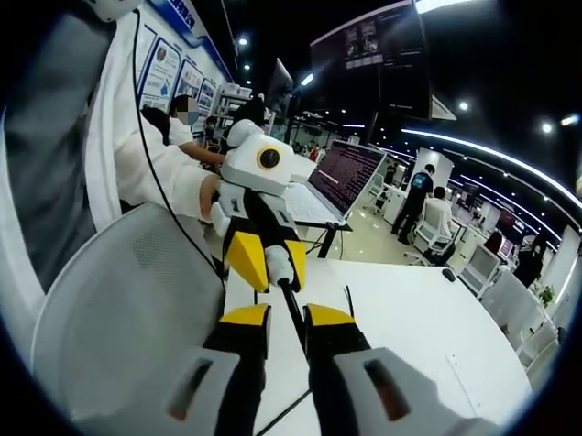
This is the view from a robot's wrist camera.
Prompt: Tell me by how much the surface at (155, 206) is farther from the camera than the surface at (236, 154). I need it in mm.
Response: Around 35 millimeters

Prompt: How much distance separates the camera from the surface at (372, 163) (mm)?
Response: Around 514 millimeters

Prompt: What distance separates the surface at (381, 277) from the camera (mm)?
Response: Around 615 millimeters

